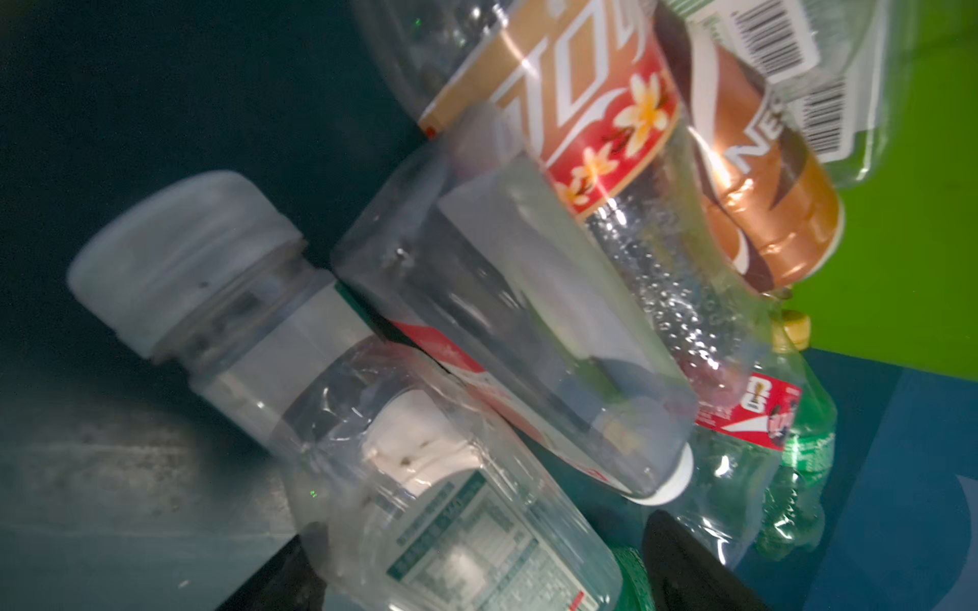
Prompt: Which side of the fingers is the white cap located at 198,261 on, and how far over (inches)? Leave out the unit. Count right as positive.
Response: -2.1

Prompt: How far is the white cap located at 198,261 displaced vertically from the end effector's aim, in the end effector frame (inches)? Leave out the unit. Count up as positive.
Response: +2.7

Prompt: What's the range from the camera to the white cap located at 198,261 (inches)? Leave out the unit.
Response: 2.6

